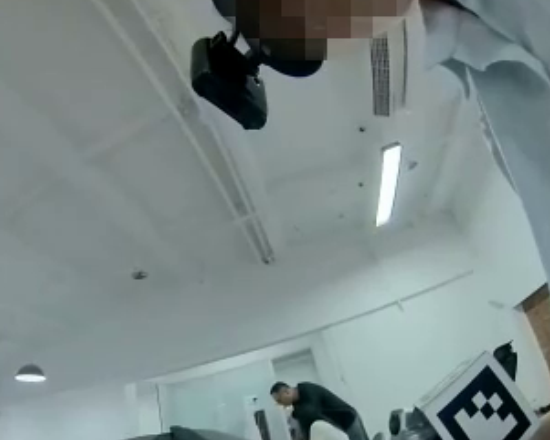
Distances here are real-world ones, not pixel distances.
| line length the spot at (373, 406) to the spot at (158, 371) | 125.7 in |
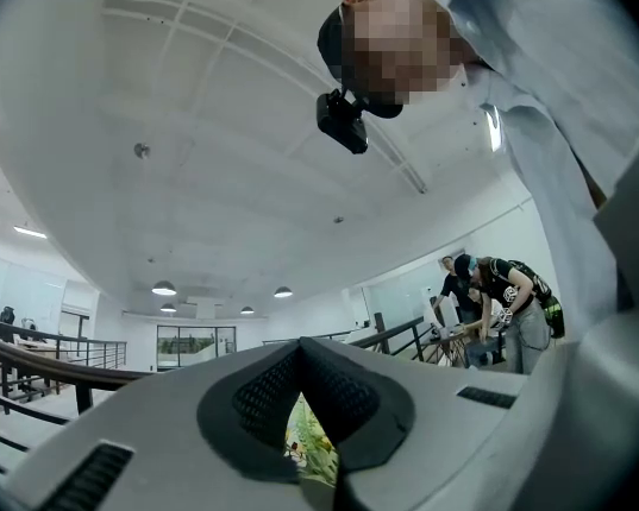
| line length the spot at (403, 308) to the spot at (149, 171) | 272.8 in |
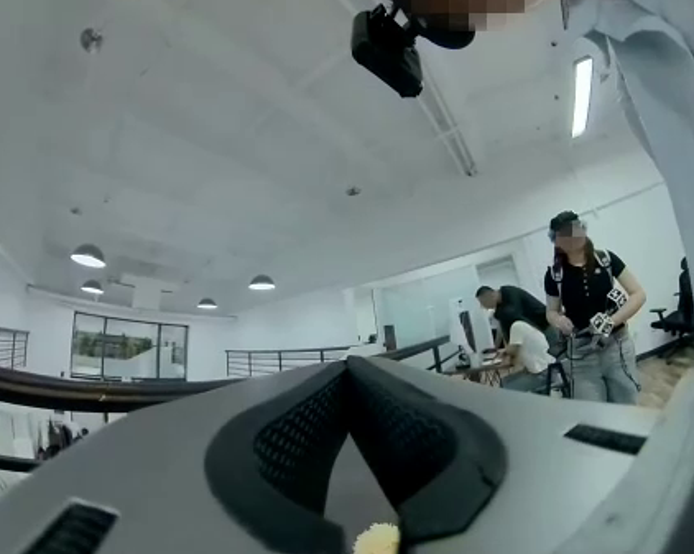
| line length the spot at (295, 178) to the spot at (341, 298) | 107.8 in |
